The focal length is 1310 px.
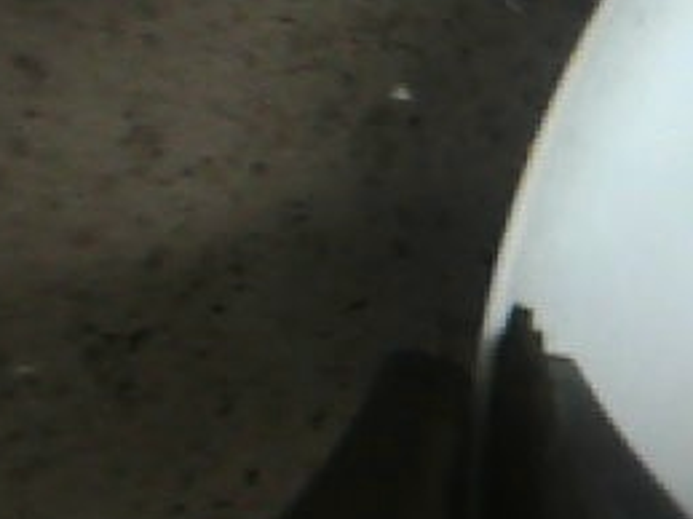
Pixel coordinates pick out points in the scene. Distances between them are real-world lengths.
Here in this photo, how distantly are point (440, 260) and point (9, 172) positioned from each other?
52 mm

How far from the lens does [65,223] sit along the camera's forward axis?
6.05 inches

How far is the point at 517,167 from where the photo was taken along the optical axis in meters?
0.168

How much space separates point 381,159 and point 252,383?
3.1cm

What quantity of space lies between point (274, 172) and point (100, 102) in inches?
0.85

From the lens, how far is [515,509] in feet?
0.335

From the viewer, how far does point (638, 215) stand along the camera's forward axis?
15.7 cm

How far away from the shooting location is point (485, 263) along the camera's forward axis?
16.6 cm

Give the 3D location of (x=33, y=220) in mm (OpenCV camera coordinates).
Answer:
(-35, -5, 153)

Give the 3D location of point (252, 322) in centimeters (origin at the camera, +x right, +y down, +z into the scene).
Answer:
(-1.1, 0.7, 15.9)

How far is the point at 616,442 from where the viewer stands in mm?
102

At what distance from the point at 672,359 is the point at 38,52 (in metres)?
0.084

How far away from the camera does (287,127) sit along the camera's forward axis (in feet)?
0.528

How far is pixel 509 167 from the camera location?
167 millimetres

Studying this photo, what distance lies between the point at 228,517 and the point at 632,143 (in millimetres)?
65

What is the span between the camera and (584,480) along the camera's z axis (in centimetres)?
9.5

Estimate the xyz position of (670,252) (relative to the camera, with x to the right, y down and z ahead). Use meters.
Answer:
(0.040, -0.001, 0.159)
